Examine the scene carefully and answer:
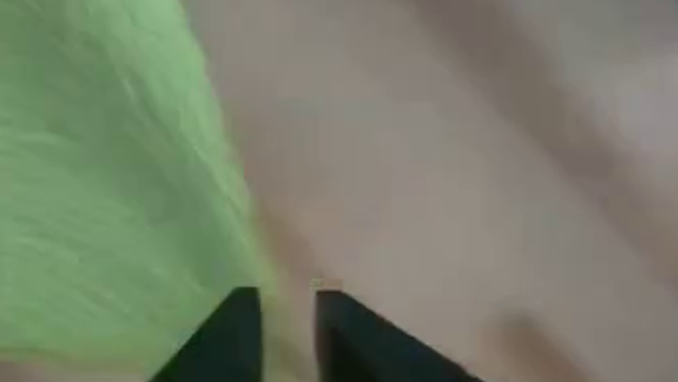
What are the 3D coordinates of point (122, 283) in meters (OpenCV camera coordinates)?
(-0.046, 0.020, 0.136)

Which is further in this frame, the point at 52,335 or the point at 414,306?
the point at 414,306

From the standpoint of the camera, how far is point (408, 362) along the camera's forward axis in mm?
80

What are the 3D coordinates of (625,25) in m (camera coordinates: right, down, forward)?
(0.067, -0.040, 0.173)

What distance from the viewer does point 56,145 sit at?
127 mm

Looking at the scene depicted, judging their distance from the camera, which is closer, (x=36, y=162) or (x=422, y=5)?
(x=36, y=162)

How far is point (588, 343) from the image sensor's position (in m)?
0.187

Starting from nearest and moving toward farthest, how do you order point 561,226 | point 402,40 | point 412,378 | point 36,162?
point 412,378 → point 36,162 → point 402,40 → point 561,226

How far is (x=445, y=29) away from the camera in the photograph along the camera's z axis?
155 millimetres

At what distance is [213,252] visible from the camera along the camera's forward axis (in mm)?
143

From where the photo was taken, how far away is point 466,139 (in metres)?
0.162

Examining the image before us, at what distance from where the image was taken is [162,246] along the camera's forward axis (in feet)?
0.454

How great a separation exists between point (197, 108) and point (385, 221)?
0.051 m

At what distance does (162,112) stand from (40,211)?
3.1cm

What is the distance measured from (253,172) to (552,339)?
0.303ft

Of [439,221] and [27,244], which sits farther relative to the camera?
[439,221]

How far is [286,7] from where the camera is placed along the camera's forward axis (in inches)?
5.52

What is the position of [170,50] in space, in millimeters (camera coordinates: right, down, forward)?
(-34, -28, 130)

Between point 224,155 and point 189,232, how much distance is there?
0.70 inches

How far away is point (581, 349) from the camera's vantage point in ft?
0.611

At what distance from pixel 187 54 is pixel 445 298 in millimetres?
85

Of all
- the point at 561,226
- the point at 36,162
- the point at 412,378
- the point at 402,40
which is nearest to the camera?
the point at 412,378

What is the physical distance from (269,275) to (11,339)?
5.6cm
